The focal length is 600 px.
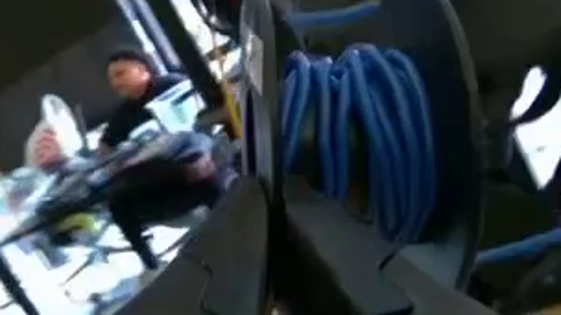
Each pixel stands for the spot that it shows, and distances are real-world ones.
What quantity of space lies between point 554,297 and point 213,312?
58.3 cm

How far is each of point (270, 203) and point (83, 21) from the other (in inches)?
136.04

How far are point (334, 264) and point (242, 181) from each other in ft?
0.104

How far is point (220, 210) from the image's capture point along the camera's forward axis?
8.7 centimetres

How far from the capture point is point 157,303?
2.42 inches

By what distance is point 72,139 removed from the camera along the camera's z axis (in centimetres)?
320.8

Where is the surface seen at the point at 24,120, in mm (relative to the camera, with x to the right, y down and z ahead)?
(-1531, -217, 3397)

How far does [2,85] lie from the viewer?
3.357 meters

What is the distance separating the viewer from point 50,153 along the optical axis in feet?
10.292

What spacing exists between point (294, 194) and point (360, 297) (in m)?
0.032

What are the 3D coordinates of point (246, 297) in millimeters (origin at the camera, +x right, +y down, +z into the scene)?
(-4, 15, 64)

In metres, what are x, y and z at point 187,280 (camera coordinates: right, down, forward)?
(-0.011, 0.014, 0.066)

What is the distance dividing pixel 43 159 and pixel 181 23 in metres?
2.429

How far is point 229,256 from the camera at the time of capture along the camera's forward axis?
2.85 inches

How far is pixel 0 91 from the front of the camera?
336.5 centimetres

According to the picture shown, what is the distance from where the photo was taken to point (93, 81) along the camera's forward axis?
10.959ft

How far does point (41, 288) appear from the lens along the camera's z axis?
3.081 meters

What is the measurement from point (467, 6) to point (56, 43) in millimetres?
3395
